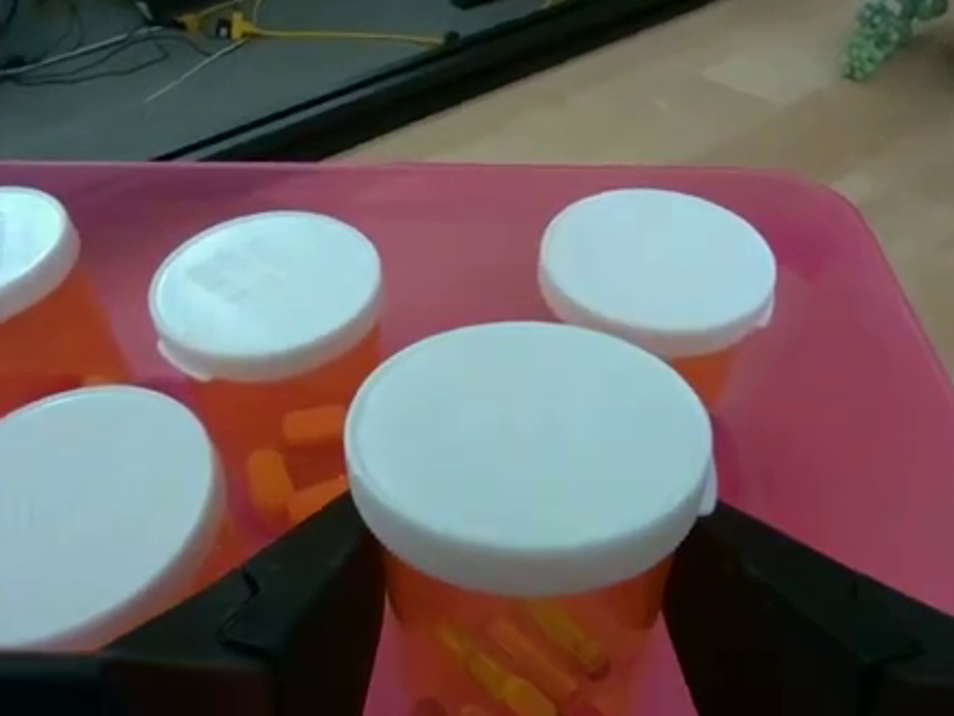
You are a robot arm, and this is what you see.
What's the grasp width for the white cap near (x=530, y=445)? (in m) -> Around 0.042 metres.
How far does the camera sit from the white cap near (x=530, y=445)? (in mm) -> Around 83 millimetres.
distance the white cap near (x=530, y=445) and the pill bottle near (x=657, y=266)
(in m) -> Around 0.057 metres.
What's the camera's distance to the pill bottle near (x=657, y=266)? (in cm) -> Around 12.4 centimetres.
